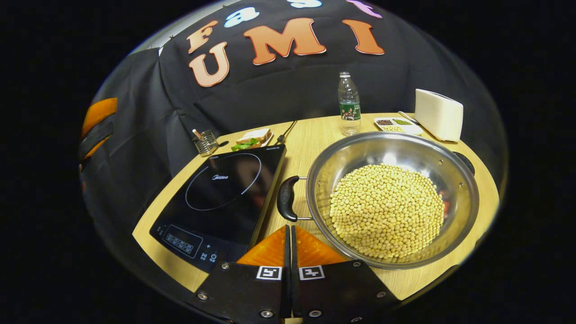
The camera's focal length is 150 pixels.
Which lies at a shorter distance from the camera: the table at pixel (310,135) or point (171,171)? The table at pixel (310,135).
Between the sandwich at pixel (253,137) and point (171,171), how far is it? Roughly 720 mm.
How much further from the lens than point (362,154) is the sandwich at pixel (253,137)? Roughly 209 mm.
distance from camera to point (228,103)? Roughly 667 mm.
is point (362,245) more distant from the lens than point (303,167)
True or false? False.
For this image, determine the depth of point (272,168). Roughly 276 mm.
